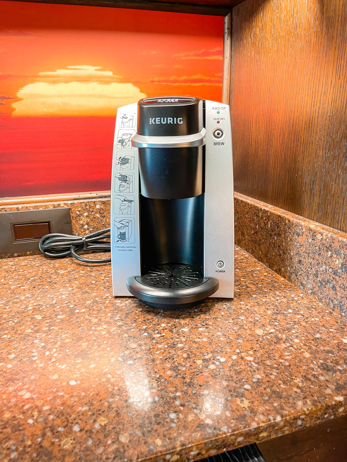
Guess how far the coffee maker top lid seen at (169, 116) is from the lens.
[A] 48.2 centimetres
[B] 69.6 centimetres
A
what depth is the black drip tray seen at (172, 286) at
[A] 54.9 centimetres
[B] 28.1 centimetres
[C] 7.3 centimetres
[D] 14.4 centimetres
A
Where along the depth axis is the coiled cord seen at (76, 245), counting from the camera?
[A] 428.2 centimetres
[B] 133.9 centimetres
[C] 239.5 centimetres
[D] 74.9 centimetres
D
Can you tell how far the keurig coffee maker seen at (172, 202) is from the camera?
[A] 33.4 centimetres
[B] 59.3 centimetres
B
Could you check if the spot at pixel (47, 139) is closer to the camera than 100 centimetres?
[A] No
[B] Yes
B
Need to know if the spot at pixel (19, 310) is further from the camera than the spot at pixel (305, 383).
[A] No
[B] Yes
B
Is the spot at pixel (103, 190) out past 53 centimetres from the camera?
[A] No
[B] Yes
B
